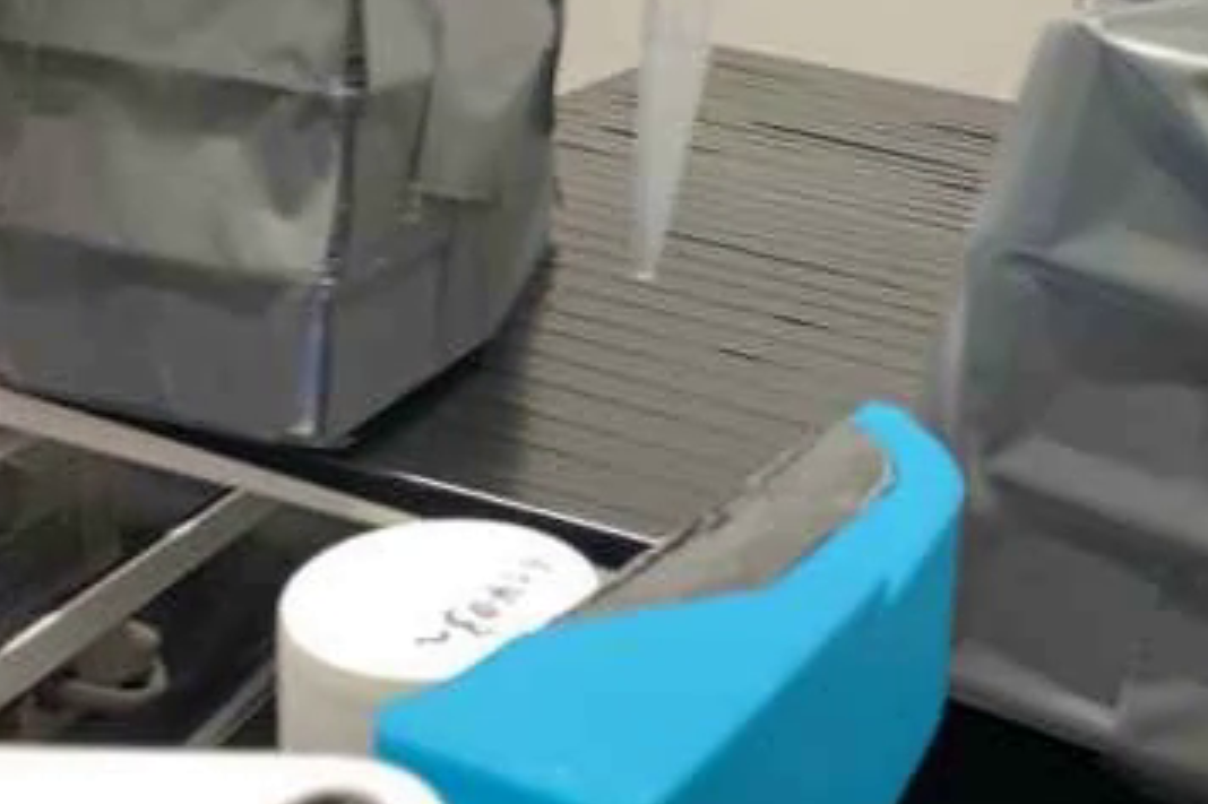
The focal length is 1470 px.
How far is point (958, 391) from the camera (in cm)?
22.5
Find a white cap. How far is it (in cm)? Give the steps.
Position in the image: (436, 629)
Opposite edges: (275, 699), (523, 527)
Span in the image = √((523 − 275)² + (699 − 527)²) = 302 px
Actual span ≈ 3.7 cm
Distance from the camera = focal length × actual span / span in the image = 1470 × 3.7 / 302 = 18.0 cm
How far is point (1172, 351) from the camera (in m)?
0.213
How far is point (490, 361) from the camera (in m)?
0.356
